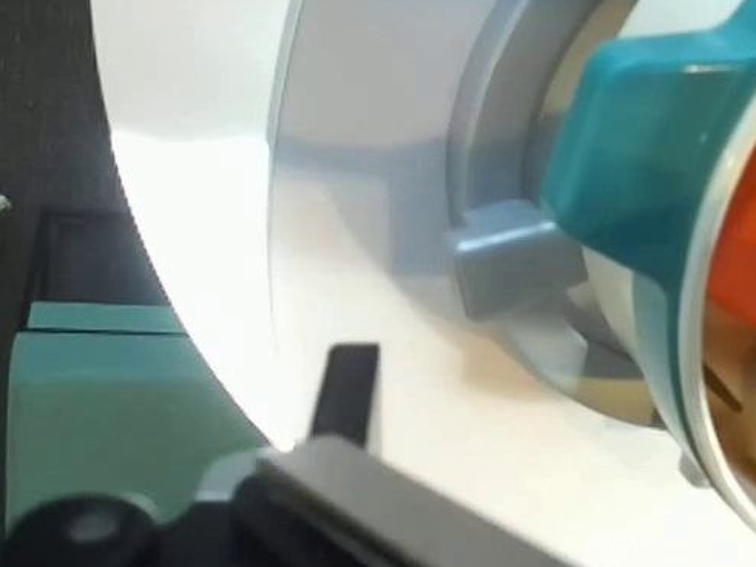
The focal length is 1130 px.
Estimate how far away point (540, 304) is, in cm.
23.0
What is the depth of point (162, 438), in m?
1.080
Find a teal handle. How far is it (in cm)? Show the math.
Position in the image: (664, 87)
Edges: (594, 250), (688, 34)
Size in the image = sqrt((688 - 594)**2 + (250 - 34)**2) = 236 px
Real size ~ 3.2 cm
Distance from the camera = focal length * real size / size in the image = 1130 * 3.2 / 236 = 15.3 cm
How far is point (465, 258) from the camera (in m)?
0.213
